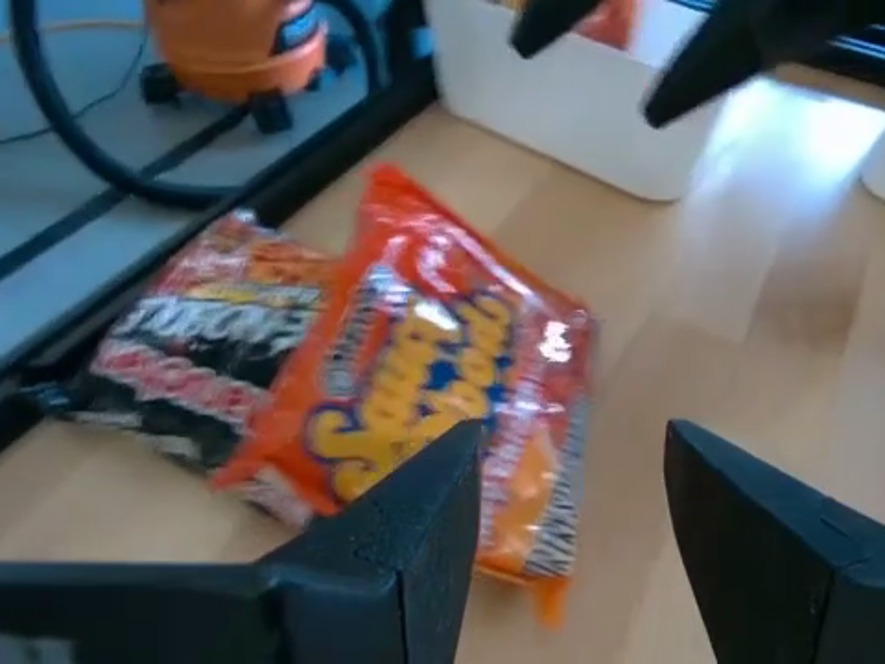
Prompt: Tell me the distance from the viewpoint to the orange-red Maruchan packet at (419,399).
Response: 18.4 centimeters.

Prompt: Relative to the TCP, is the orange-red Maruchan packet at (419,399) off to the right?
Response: No.

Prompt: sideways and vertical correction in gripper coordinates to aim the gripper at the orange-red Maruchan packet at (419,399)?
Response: 4.0 centimeters left, 2.5 centimeters down.

